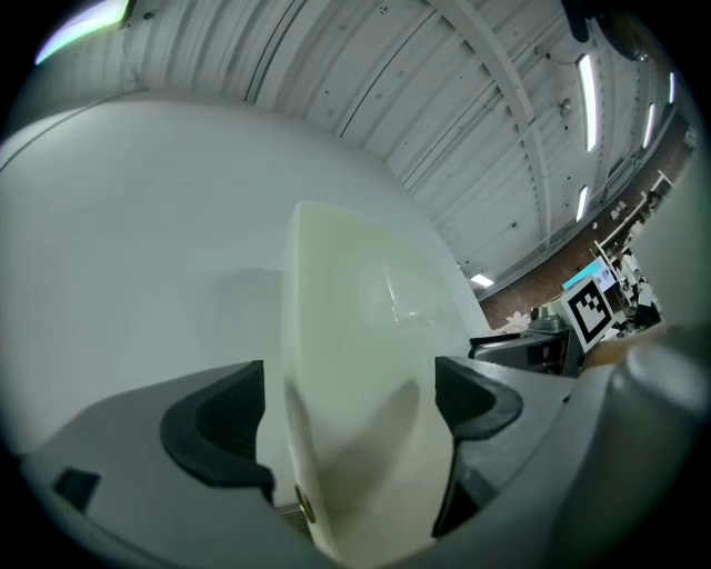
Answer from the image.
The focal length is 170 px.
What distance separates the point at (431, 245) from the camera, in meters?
Depth: 0.685 m.

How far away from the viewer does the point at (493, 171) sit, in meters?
Looks like 1.445 m.

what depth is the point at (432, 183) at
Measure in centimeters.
It's roughly 158.4 cm from the lens.

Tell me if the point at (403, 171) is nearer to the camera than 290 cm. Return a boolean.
true

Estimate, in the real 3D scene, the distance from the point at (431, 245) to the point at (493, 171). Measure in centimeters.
Just about 191.5 cm.

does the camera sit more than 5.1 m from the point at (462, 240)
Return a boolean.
false

